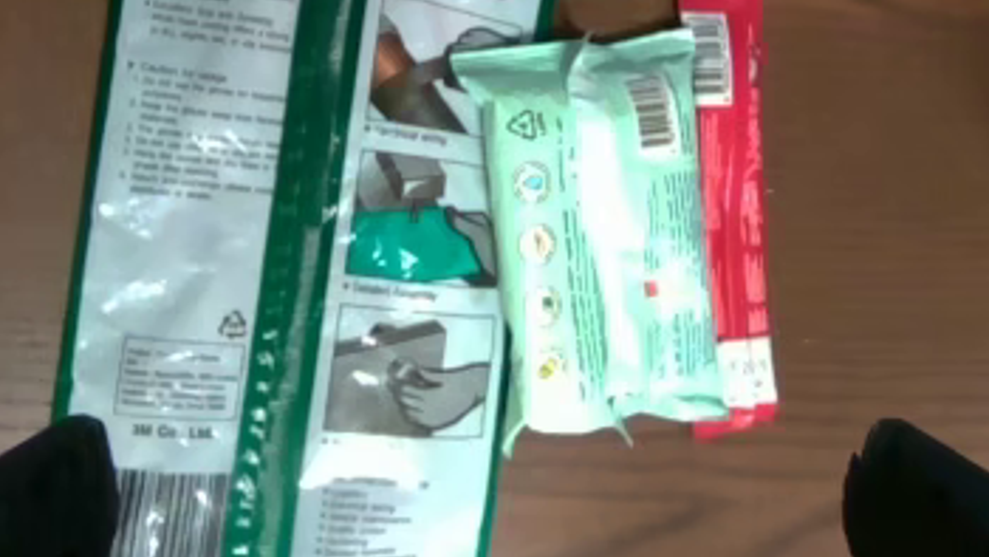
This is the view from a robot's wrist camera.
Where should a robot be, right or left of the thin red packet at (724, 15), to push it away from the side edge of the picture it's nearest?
right
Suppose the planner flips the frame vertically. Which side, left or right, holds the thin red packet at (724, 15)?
right
